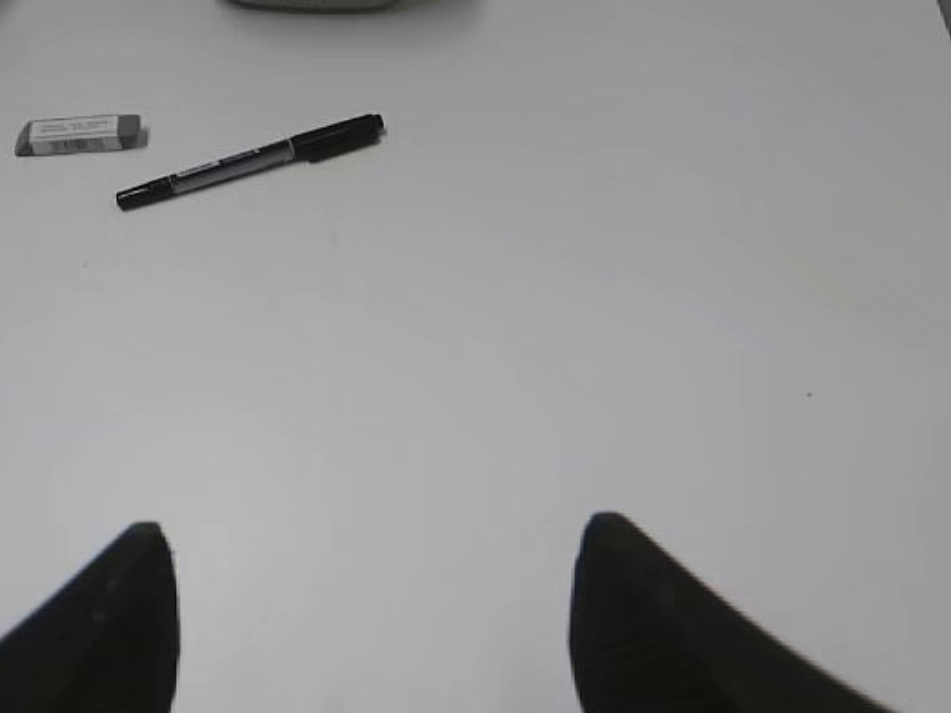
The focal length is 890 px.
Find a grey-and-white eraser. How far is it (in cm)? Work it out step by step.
Location: (95, 131)
Opposite edges: (18, 139), (141, 130)
Size in pixels = sqrt((141 - 18)^2 + (139 - 130)^2) = 123 px
Real size ≈ 6.2 cm
Distance = focal length * real size / size in pixels = 890 * 6.2 / 123 = 44.9 cm
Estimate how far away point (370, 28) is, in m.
0.50
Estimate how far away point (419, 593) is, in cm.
34.1
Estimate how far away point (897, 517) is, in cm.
35.4
